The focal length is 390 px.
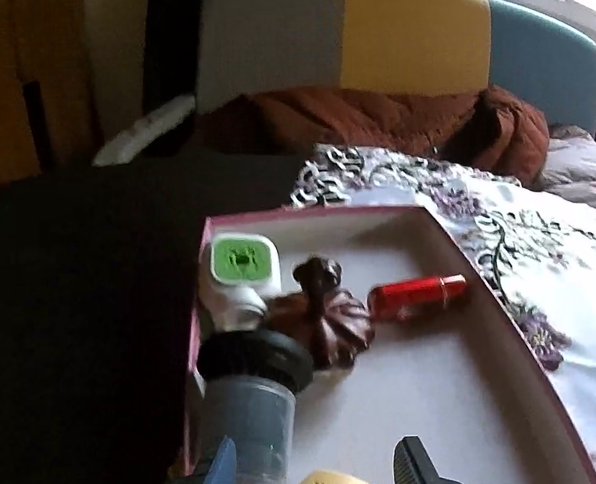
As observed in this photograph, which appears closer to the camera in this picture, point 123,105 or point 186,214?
point 186,214

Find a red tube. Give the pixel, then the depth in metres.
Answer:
(414, 296), 0.244 metres

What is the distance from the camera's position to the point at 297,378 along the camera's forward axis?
17.1cm

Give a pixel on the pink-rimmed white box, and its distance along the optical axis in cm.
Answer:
[527, 355], 19.5 cm

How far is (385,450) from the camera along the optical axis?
17.3cm

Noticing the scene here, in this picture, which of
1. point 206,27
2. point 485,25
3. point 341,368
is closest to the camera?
point 341,368

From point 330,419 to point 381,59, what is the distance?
92.9 cm

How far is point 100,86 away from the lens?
1254mm

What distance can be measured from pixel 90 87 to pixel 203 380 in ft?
4.61

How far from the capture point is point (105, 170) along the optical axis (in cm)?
52.3

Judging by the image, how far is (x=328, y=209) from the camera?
1.073 feet

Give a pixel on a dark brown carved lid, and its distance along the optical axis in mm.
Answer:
[329,322], 201 mm

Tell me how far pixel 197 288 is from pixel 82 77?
1310 millimetres

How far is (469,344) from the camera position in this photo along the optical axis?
0.23m

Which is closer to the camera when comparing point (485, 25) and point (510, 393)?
point (510, 393)

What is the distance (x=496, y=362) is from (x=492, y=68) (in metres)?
0.93

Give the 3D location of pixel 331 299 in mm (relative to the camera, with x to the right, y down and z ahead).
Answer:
(18, 31, 214)

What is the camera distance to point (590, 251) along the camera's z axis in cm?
36.7

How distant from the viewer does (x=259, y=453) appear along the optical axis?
139mm

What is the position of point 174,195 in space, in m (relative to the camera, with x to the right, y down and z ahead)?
(-0.137, -0.056, 0.427)

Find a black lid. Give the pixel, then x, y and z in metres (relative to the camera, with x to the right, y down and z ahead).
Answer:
[255,357], at (-0.019, 0.050, 0.167)
